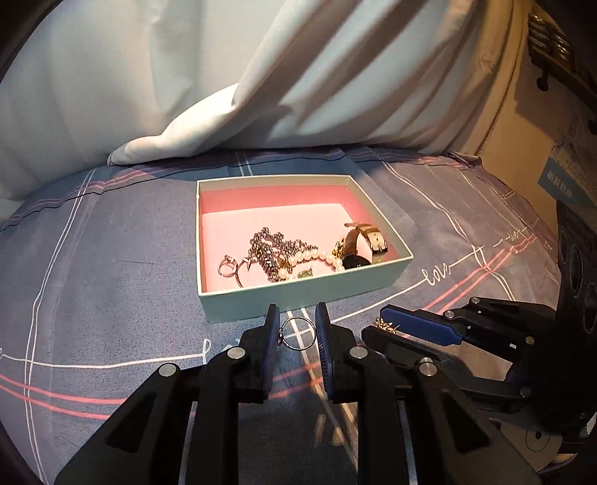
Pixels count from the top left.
Give the range difference of point (232, 170) relative to point (437, 268). Tell me briefly. Roughly 7.9 cm farther from the camera.
I want to know how far point (232, 170) is from point (301, 230). Tell me briefly. Best guess: 16.7 cm.
Which would the camera see as farther away: point (419, 254) or point (372, 372)? Answer in a sentence. Point (419, 254), it's more distant.
What is the true 3D distance from point (437, 268) to point (419, 254)? Tell me briefly. About 3.3 cm, straight-line.
